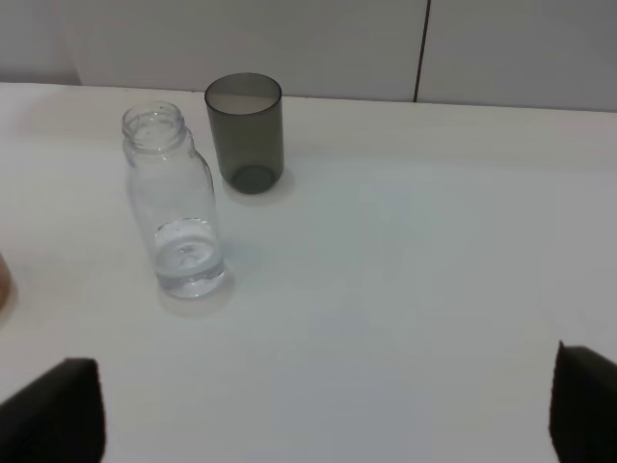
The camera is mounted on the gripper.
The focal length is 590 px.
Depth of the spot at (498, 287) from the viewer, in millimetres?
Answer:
468 millimeters
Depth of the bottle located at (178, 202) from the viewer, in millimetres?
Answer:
395 millimeters
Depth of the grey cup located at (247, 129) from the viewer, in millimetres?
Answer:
490 millimeters
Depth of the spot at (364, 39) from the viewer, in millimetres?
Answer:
613 millimeters
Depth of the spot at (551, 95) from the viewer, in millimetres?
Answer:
636 millimeters
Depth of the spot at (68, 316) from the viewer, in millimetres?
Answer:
446 millimeters
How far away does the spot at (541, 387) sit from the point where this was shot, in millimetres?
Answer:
408 millimeters
